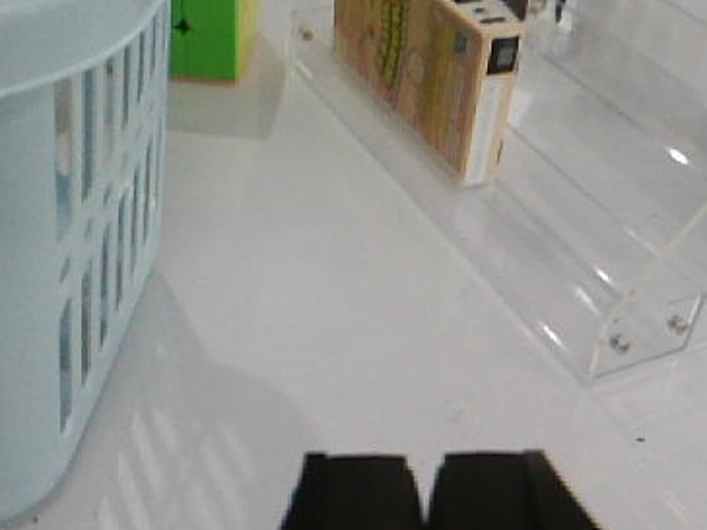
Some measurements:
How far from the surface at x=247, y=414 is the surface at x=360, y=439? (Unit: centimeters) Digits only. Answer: 4.3
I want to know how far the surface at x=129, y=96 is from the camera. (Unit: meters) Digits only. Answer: 0.309
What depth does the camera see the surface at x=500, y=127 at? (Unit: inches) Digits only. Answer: 18.7
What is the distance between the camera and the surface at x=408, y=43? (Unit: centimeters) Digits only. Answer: 49.9
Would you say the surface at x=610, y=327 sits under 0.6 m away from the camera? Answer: Yep.
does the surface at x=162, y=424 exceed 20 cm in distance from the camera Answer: Yep.
